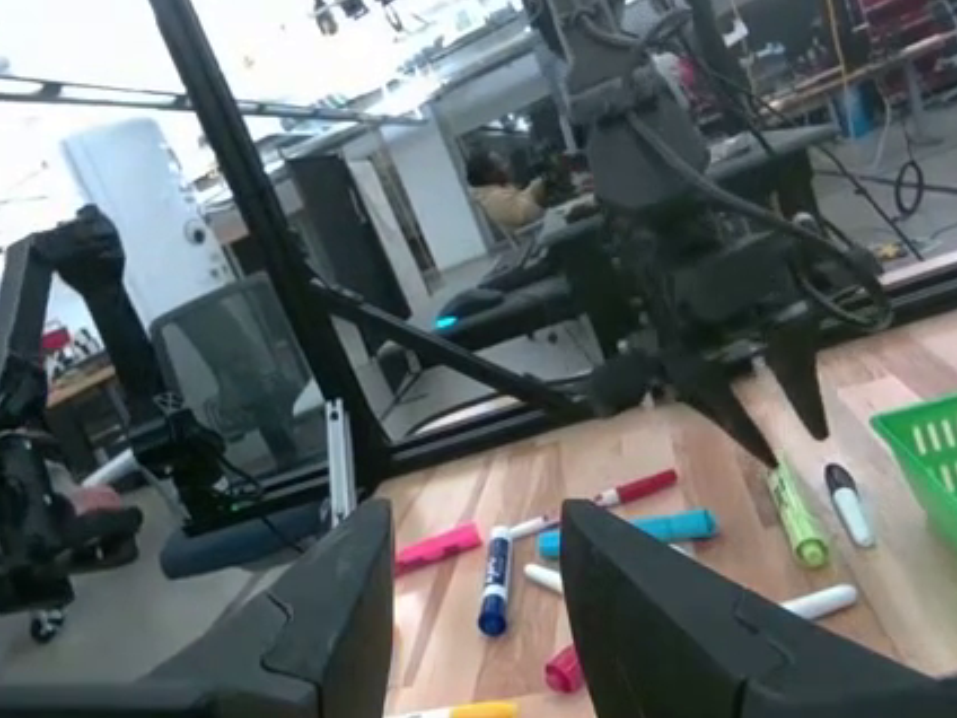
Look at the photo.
Input: wrist camera vertical offset from the gripper axis to the blue marker near x=497, y=570
Measure in meters. Return JSON. Count up as positive.
Output: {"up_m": -0.232}
Input: How far left/right must the TCP travel to sit in line with the blue marker near x=497, y=570 in meters? Return JSON. Use signs: + is right.
Output: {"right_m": 0.051}
Input: Guess how far the blue marker near x=497, y=570 is from the lens. Measure in meters. Return JSON.
Output: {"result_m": 0.506}
